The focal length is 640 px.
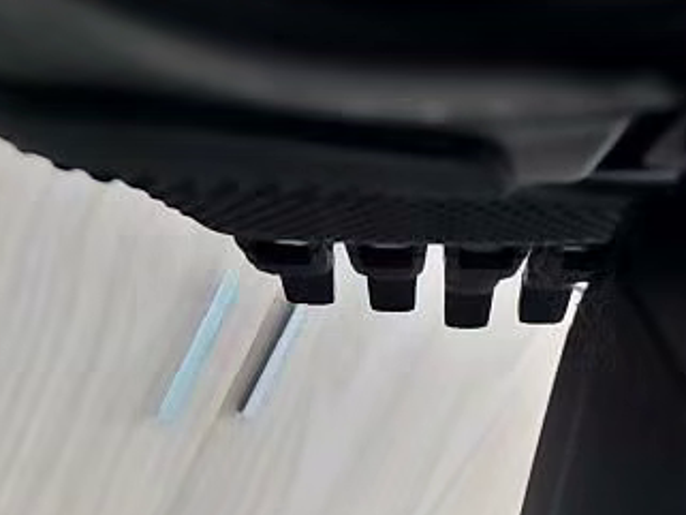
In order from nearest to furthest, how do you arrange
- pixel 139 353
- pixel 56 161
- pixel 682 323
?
pixel 682 323, pixel 56 161, pixel 139 353

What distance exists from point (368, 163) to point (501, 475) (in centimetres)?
56.6

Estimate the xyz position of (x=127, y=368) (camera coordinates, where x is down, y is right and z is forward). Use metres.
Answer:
(0.075, -0.141, 0.438)

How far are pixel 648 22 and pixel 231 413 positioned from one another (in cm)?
45.5

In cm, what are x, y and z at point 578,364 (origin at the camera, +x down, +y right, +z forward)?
(1.1, 2.4, 6.2)

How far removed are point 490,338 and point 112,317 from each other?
286 millimetres

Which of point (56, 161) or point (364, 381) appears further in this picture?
point (364, 381)

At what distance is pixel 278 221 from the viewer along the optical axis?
0.08m

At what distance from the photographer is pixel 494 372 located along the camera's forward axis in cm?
53.2

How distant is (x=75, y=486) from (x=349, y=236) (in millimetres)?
434

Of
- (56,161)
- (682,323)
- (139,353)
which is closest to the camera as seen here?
(682,323)

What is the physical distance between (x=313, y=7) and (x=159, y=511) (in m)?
0.48

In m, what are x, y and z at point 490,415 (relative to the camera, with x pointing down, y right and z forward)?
(0.140, 0.130, 0.542)

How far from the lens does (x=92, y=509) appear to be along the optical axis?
45.1 cm

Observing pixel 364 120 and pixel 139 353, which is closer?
pixel 364 120

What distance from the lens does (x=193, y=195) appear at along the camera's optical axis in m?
0.07

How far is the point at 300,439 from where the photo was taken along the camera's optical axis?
0.49m

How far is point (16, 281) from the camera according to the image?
414 millimetres

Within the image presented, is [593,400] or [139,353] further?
[139,353]

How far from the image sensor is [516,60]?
0.153ft

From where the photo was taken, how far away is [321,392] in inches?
19.13

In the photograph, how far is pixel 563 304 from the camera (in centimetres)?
14.8

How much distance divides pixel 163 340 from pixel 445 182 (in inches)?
16.22
